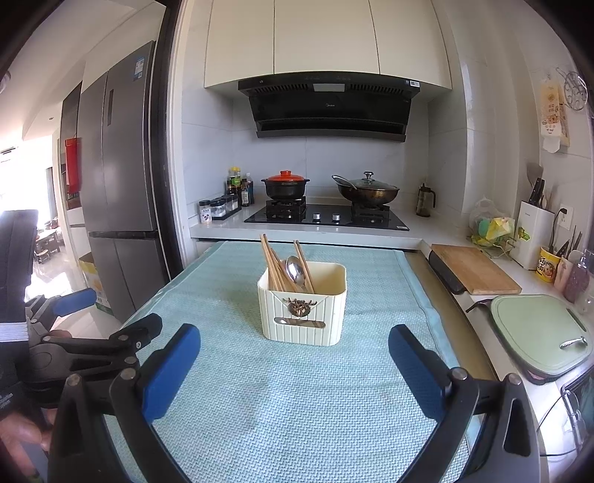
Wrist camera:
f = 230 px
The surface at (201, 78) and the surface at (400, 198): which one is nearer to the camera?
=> the surface at (201, 78)
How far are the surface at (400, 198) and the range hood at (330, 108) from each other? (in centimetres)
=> 69.3 centimeters
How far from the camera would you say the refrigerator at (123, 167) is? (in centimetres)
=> 88.2 centimeters
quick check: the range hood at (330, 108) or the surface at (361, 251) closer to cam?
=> the surface at (361, 251)
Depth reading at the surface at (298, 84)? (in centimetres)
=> 86.7 centimeters
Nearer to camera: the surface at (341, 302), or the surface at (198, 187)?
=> the surface at (341, 302)
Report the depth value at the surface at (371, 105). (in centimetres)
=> 97.1 centimeters
